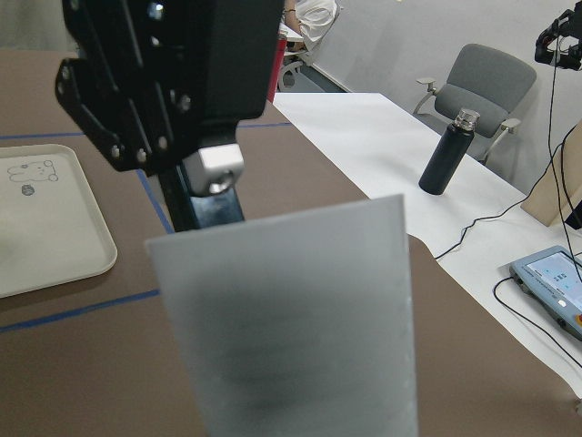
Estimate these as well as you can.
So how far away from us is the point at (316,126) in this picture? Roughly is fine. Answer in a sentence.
Its depth is about 128 cm.

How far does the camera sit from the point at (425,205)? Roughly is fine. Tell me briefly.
Close to 107 cm.

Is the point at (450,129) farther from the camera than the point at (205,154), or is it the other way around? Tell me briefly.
The point at (450,129).

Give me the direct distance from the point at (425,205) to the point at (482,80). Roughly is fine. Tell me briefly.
About 166 cm.

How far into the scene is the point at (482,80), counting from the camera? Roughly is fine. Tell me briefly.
Roughly 237 cm.

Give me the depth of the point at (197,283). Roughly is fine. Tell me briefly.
Roughly 12 cm from the viewpoint.

